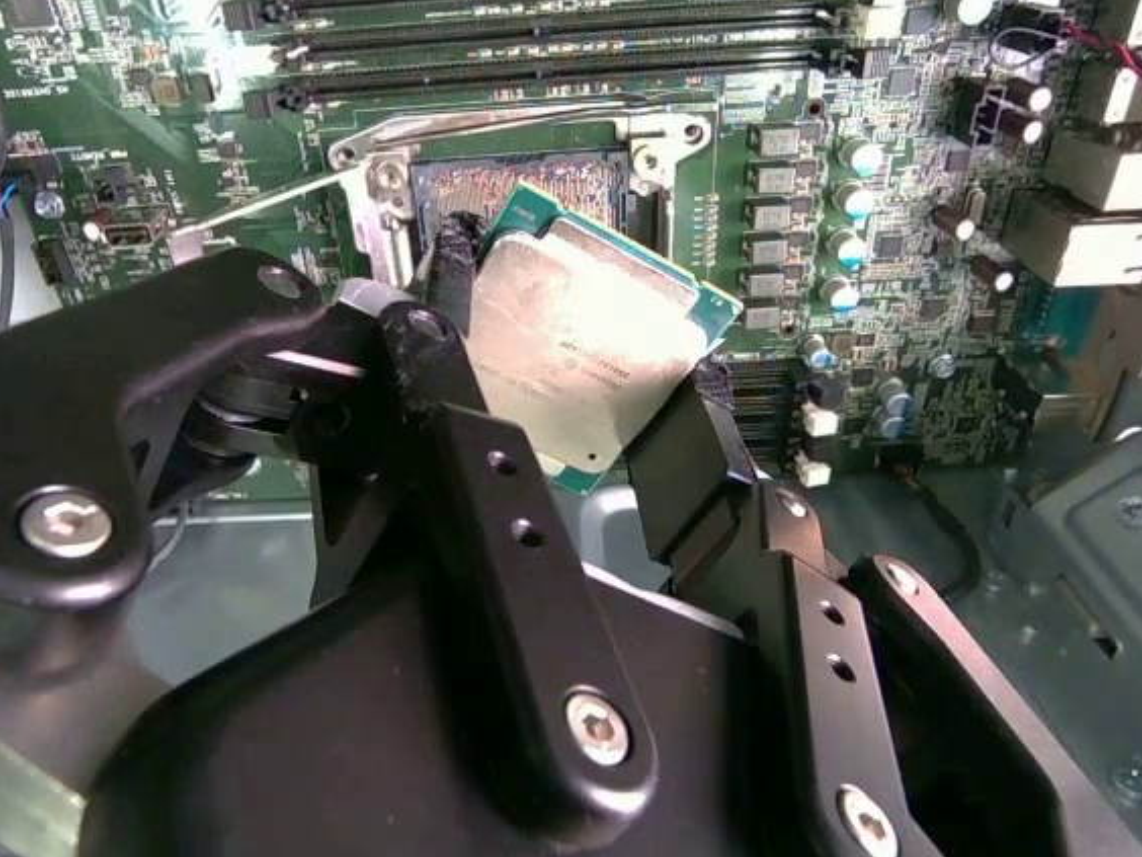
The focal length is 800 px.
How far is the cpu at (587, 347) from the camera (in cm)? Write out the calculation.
True size ≈ 4.2 cm
Edge pixels: (474, 282), (669, 395)
Size in pixels = √((669 − 474)² + (395 − 282)²) = 225 px
Distance = focal length × true size / size in pixels = 800 × 4.2 / 225 = 14.9 cm
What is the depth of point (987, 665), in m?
0.100
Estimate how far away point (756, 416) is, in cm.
26.1
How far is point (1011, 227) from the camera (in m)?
0.225
